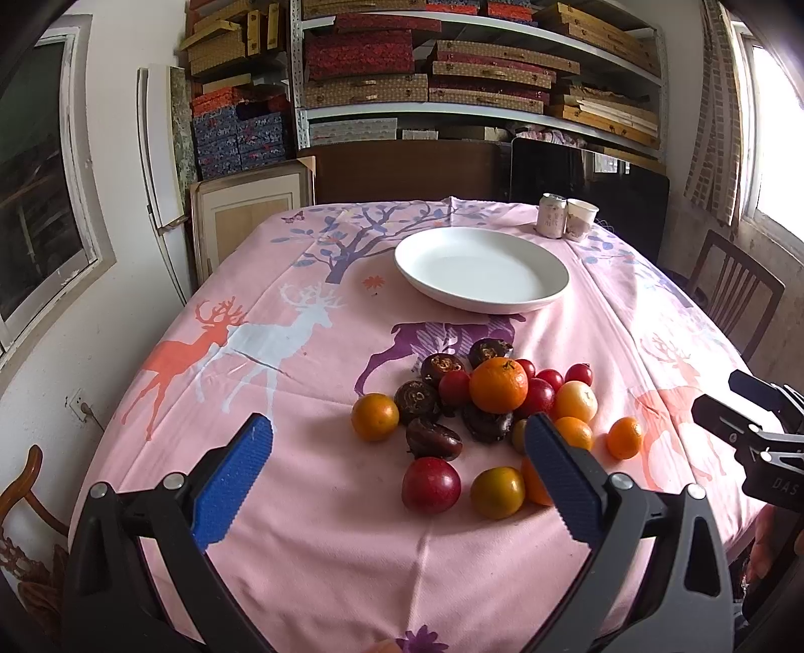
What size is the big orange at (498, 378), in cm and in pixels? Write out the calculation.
Physical span ≈ 4.4 cm
Edges: (498, 356), (498, 414)
Span in the image = 414 - 356 = 58 px
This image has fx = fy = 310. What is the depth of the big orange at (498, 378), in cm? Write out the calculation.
Depth = focal length × physical span / span in the image = 310 × 4.4 / 58 = 23.5 cm
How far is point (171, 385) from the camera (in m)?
0.267
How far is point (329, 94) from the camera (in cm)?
101.9
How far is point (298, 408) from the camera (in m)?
0.265
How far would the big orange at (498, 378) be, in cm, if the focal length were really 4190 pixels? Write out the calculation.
Depth = focal length × physical span / span in the image = 4190 × 4.4 / 58 = 317.9 cm
